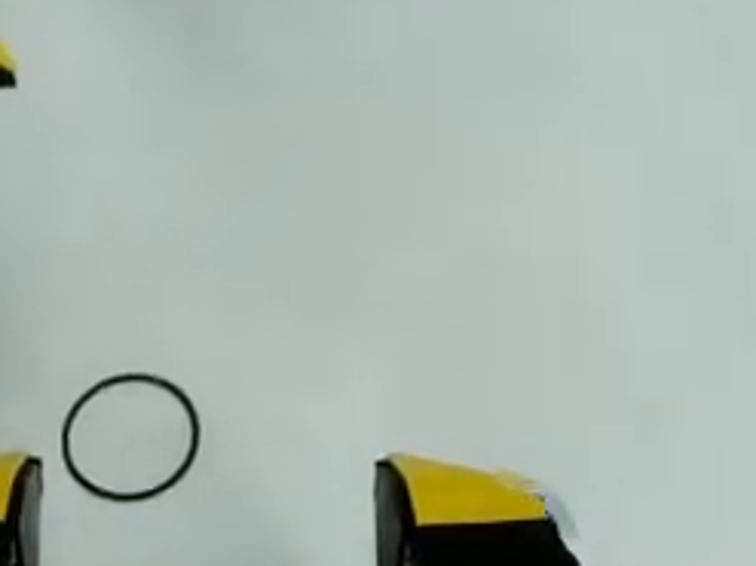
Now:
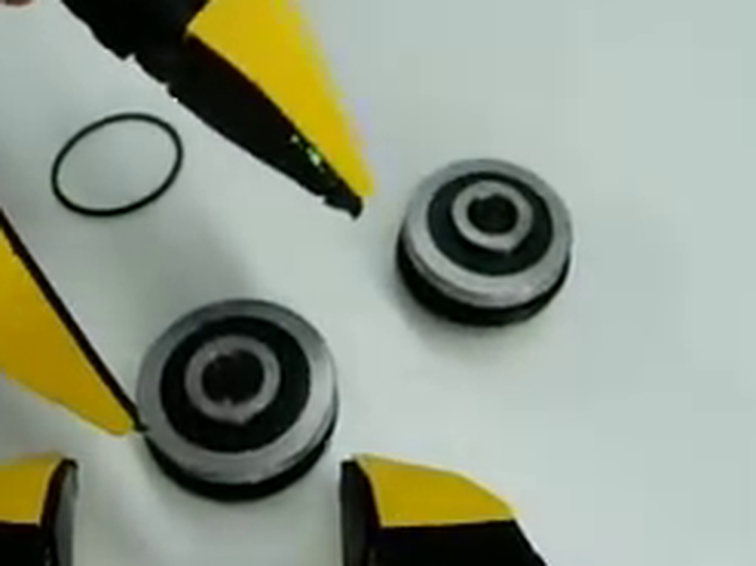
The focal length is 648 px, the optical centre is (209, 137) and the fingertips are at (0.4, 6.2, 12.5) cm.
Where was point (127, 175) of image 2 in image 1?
[142, 453]
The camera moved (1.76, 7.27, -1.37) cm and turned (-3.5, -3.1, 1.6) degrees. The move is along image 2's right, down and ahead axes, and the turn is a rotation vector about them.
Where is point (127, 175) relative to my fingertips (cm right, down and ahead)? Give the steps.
In image 1: (142, 453)
Lens distortion: too large to triangulate
Depth: about 20.0 cm
Right of the camera = (x - centre x) * depth / focal length = (127 - 209) * 20.0 / 648 = -2.5 cm
Down from the camera = (y - centre y) * depth / focal length = (175 - 137) * 20.0 / 648 = 1.2 cm
From the fingertips = (right, down, depth) - fingertips = (-2.5, 1.2, 20.0) - (0.4, 6.2, 12.5) = (-2.9, -5.0, 7.5) cm
Would the fingertips close on that exact spot? no
